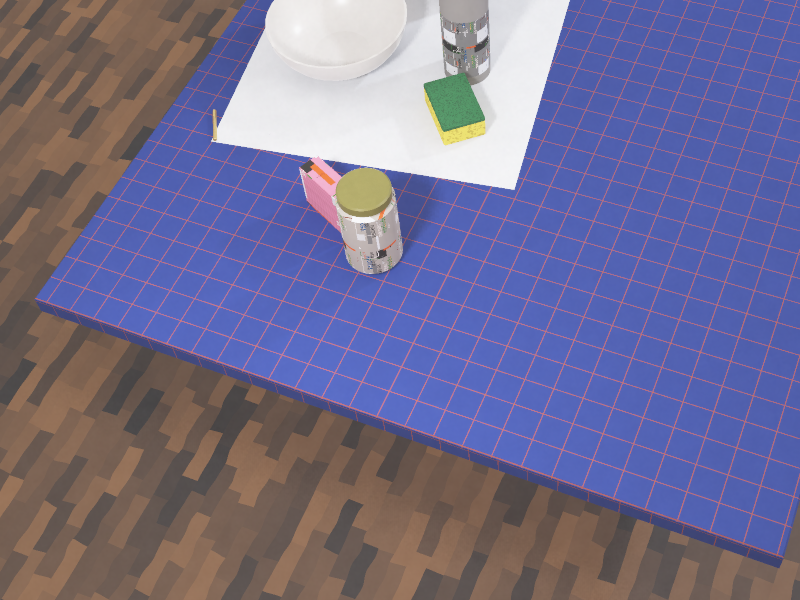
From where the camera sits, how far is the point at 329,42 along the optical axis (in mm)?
1725

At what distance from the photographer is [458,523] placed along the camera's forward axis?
7.325 feet

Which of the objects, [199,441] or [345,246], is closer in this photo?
[345,246]

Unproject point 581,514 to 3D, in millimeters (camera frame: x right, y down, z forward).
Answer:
(330, 390, 2222)

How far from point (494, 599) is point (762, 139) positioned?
0.98 meters

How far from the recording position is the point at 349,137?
162.4cm

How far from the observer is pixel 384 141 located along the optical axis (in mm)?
1615

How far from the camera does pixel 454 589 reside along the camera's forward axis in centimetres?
216.2

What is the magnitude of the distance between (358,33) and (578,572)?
3.383 ft

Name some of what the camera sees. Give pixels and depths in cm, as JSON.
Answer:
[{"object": "jar", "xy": [369, 220], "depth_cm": 140.4}, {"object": "bowl", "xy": [335, 35], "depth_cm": 173.2}]

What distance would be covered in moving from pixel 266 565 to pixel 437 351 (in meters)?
0.95

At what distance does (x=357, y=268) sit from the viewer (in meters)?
1.49

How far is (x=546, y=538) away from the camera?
86.67 inches

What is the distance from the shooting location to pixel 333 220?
152.7cm

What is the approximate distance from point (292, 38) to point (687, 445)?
80.0 centimetres

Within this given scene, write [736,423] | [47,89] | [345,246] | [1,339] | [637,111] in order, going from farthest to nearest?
1. [47,89]
2. [1,339]
3. [637,111]
4. [345,246]
5. [736,423]

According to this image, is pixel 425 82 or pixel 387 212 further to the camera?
pixel 425 82

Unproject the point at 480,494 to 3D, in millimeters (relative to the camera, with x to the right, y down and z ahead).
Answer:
(149, 360, 2262)
